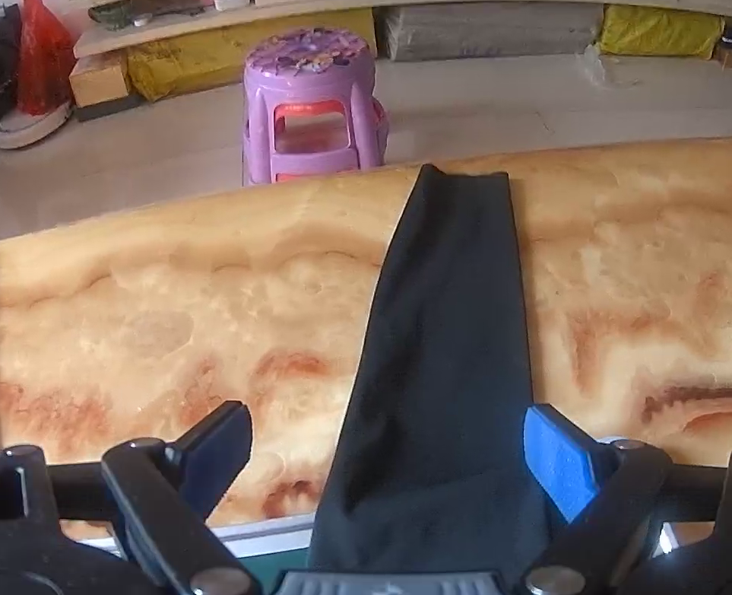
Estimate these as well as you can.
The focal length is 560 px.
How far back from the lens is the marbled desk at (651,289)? Around 15.2 inches.
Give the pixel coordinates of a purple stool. (312,103)
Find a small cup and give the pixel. I'd need a view that shows the small cup, and this one doesn't.
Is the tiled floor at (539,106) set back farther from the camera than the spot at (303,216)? Yes.
